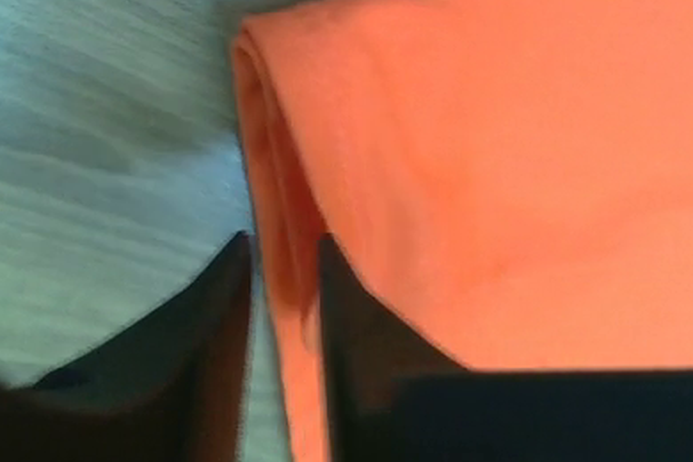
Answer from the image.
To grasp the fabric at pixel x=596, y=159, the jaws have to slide right.
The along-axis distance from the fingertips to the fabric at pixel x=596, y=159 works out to 46 mm.
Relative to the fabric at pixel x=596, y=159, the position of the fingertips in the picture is lower.
